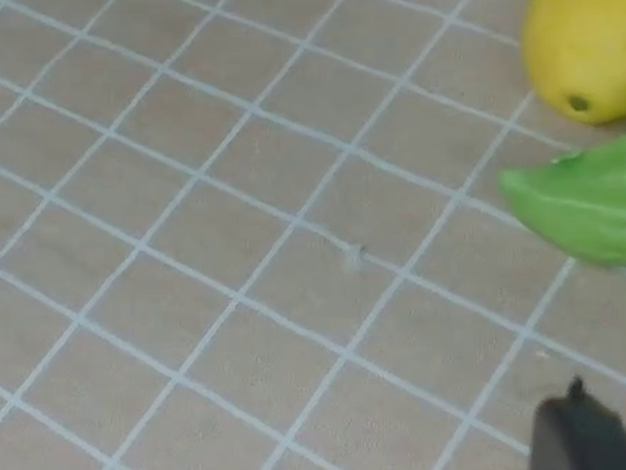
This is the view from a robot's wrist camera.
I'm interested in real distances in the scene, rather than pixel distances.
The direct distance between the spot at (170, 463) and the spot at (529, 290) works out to 14cm.
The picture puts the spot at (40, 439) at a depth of 45cm.
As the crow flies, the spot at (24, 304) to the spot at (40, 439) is 6cm.
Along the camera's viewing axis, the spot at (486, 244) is 48cm out.
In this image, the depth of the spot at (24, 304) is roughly 49cm.
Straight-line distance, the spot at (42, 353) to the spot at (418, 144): 17cm.
